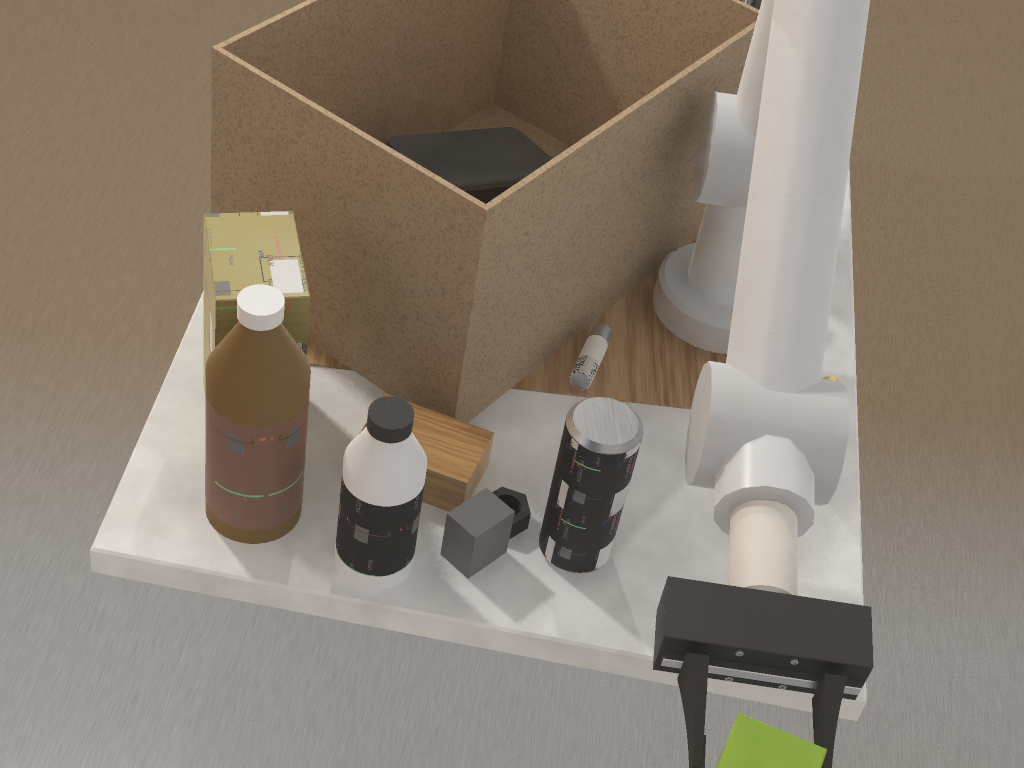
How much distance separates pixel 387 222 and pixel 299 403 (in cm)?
16.7

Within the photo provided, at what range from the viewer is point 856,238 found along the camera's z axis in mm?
3040

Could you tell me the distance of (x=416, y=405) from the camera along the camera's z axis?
119.8 cm

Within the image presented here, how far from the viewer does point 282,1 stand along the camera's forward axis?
3368 mm

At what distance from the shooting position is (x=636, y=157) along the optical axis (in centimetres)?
123.7

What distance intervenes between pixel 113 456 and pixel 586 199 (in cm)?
138.4

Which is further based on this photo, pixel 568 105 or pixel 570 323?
pixel 568 105

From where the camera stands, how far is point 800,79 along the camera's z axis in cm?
109.1

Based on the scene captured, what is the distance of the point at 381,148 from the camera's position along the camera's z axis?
1.110m

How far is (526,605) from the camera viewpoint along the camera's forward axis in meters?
1.122

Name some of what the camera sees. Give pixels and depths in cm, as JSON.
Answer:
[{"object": "bottle", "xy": [256, 423], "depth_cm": 104.4}, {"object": "block", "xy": [477, 532], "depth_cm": 110.5}]

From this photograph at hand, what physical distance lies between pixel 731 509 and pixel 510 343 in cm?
24.9

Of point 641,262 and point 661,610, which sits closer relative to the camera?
point 661,610

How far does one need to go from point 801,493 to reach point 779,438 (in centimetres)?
4.2

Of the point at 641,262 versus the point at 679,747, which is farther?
the point at 679,747

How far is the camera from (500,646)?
111.7 centimetres

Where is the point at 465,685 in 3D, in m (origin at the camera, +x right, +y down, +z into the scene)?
(-0.064, 0.413, 2.184)

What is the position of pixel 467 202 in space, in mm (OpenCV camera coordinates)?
(-30, -123, 1083)
